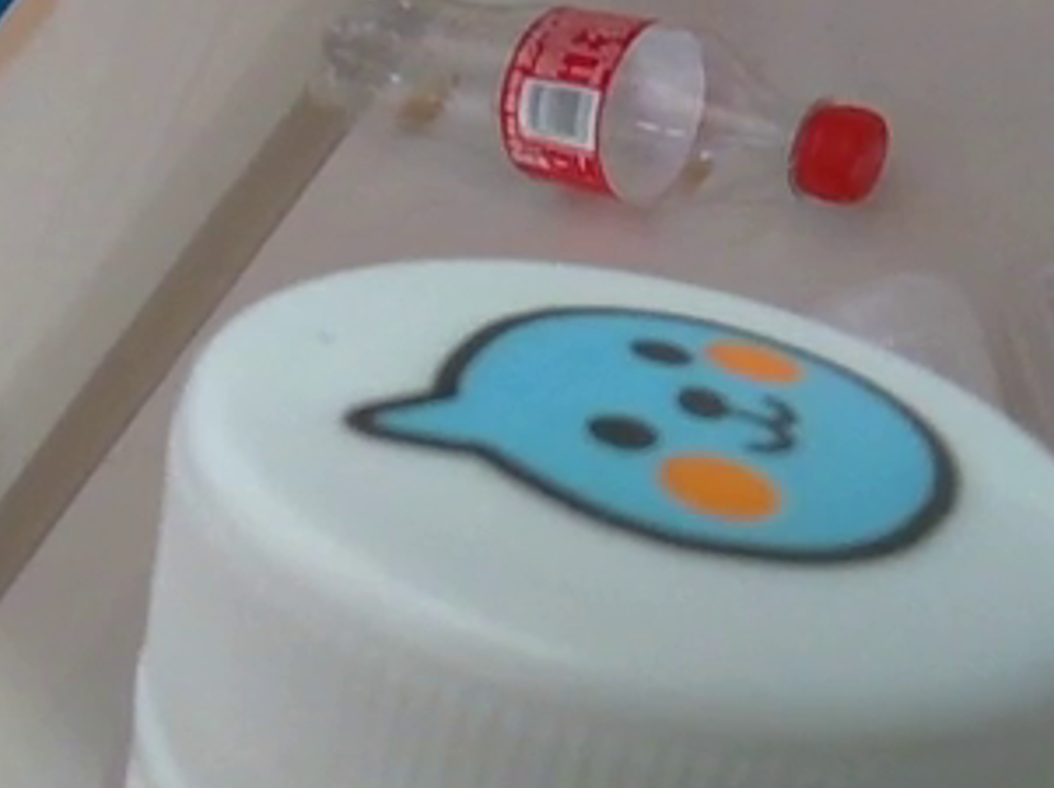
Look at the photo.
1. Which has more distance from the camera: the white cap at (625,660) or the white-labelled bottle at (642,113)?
the white-labelled bottle
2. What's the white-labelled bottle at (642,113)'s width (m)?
~0.060 m
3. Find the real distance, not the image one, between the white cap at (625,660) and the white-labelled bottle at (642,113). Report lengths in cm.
~45.4 cm
